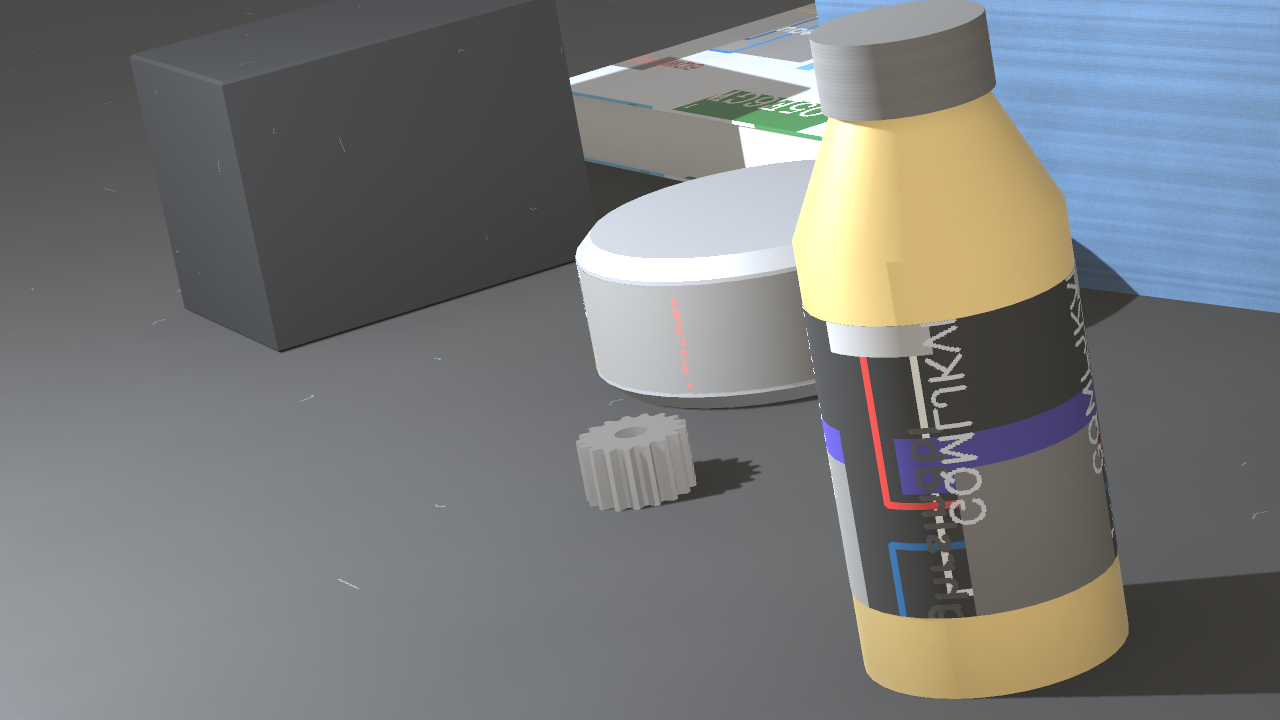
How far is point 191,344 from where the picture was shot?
94.4 cm

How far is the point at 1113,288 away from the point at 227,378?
22.2 centimetres

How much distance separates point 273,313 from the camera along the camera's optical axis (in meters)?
0.918

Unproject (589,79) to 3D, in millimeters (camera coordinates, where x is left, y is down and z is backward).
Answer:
(15, -82, -1068)

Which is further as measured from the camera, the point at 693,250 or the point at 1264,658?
the point at 693,250

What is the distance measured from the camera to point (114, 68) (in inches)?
52.47

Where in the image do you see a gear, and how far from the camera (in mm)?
(636, 462), 755 mm

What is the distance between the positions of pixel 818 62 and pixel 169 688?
18.7 cm

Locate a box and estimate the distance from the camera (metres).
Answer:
(364, 161), 0.922 metres

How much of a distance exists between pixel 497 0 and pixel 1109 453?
26.5 centimetres

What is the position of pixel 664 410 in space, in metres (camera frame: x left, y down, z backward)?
(-0.005, 0.011, -0.818)

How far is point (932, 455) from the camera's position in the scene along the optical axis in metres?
0.617

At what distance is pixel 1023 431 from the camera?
24.27 inches

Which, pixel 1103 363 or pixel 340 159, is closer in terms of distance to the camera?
pixel 1103 363

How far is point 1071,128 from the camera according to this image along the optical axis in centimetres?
83.8

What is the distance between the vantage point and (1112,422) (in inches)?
29.75

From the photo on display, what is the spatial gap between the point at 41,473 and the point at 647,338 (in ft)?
0.499

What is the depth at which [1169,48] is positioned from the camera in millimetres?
807

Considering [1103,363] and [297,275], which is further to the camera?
[297,275]
